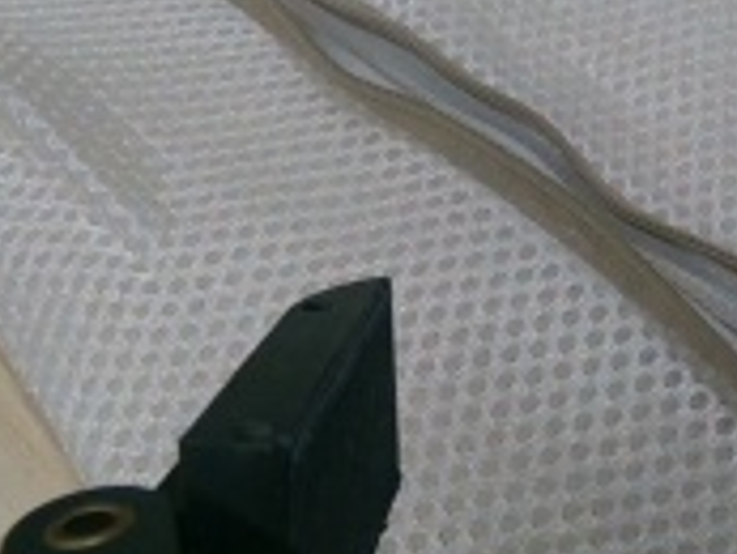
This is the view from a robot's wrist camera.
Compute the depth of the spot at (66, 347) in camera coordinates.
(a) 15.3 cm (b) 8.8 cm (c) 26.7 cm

(a) 15.3 cm

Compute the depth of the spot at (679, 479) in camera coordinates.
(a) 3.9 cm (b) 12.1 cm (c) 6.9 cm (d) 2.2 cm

(b) 12.1 cm

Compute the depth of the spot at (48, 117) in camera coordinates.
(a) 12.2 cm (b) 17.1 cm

(b) 17.1 cm

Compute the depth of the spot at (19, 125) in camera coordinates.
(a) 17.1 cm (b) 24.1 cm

(a) 17.1 cm

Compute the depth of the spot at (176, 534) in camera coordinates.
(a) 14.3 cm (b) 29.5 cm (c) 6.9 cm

(c) 6.9 cm

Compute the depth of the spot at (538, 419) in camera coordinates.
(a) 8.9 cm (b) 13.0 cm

(b) 13.0 cm

